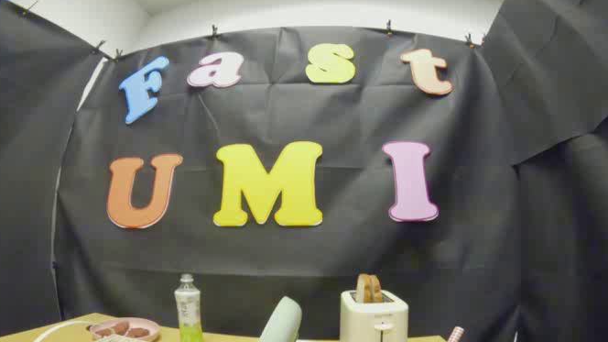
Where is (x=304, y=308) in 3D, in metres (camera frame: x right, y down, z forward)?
(-0.005, 0.470, 0.800)

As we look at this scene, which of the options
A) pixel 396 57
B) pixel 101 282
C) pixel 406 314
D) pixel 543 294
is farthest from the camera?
pixel 396 57

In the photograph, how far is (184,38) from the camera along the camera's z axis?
4.000 ft

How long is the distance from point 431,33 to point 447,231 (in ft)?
3.403

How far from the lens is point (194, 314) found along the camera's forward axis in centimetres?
57.2

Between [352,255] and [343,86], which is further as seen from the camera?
[343,86]

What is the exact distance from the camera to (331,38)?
3.809ft

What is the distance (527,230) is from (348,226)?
2.112ft

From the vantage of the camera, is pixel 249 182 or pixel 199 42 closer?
pixel 249 182

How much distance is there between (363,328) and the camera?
473mm

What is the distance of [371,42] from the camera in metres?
1.155

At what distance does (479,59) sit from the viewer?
108.2 centimetres

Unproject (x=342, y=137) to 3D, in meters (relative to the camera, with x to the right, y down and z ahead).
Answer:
(0.129, -0.133, 1.006)

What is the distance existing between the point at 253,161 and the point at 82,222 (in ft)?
2.382

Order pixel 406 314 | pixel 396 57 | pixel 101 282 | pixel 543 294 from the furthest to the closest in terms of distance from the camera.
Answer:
pixel 396 57 > pixel 101 282 > pixel 543 294 > pixel 406 314

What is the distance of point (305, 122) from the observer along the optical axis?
3.348 feet

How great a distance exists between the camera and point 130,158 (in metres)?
0.981

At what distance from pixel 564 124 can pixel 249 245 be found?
1.086m

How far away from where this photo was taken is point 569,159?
617 mm

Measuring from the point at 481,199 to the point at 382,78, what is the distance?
642 millimetres

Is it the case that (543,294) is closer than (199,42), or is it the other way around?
(543,294)

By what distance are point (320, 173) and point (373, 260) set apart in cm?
35.9

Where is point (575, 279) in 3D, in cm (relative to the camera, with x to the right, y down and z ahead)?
(76.5, 28.4, 50.5)
